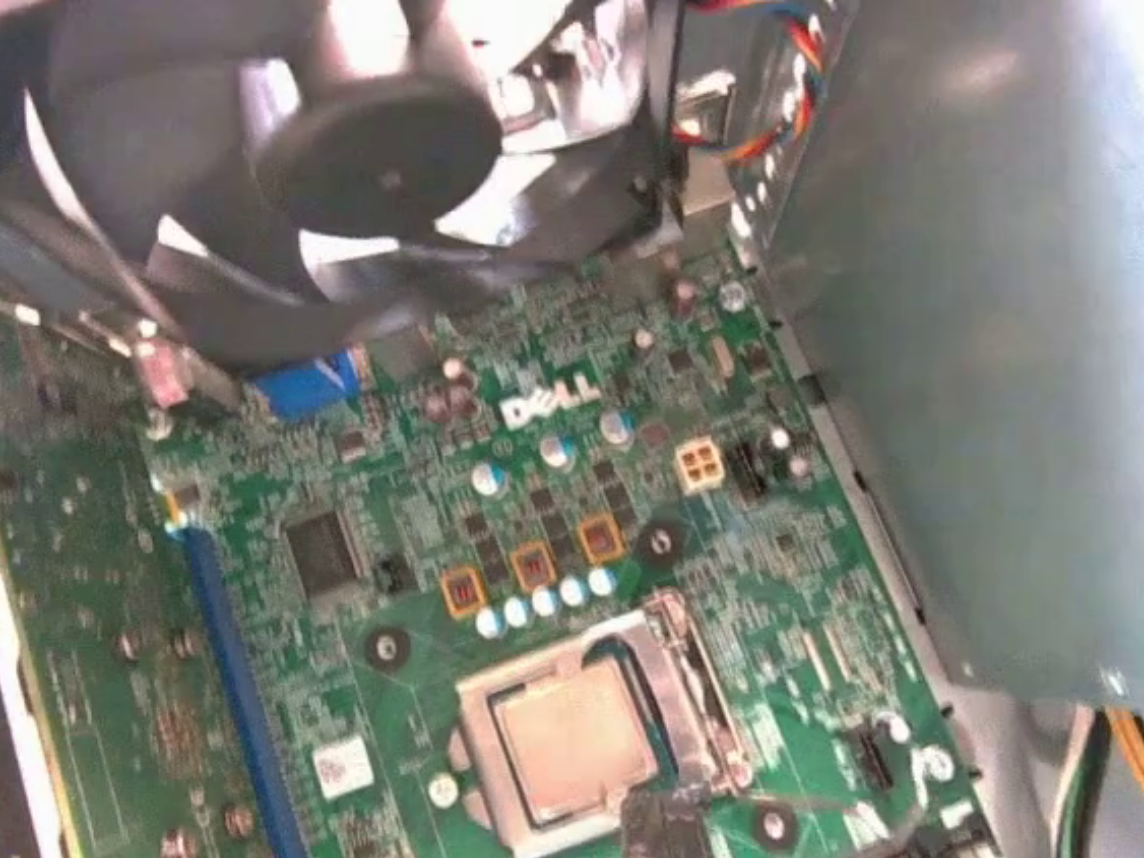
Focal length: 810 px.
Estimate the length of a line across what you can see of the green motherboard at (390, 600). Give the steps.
Real size ≈ 18.1 cm
Edge pixels: (28, 662), (854, 522)
Size in the image = √((854 − 28)² + (662 − 522)²) = 838 px
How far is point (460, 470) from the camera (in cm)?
21.3
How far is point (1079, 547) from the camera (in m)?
0.135
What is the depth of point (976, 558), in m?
0.174
